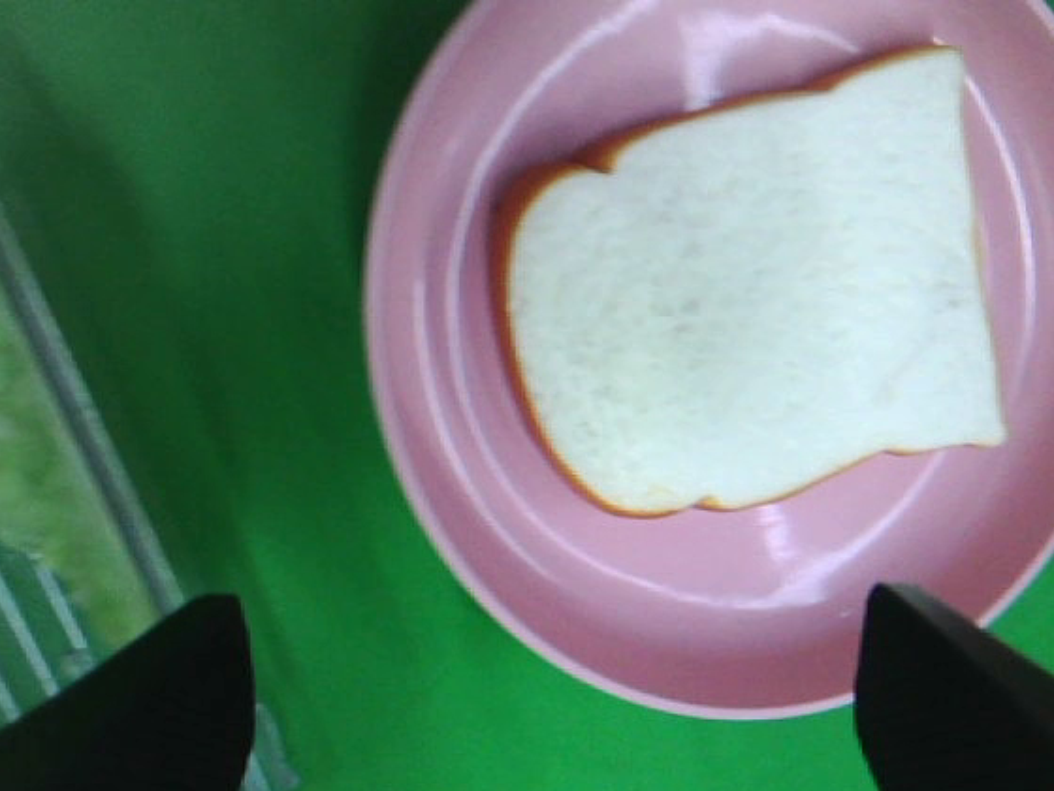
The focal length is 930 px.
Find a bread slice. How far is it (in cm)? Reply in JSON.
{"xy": [742, 311], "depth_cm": 22.8}
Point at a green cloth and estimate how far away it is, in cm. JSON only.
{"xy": [177, 149], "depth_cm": 21.5}
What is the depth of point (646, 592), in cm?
25.7
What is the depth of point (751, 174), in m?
0.222
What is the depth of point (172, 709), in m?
0.097
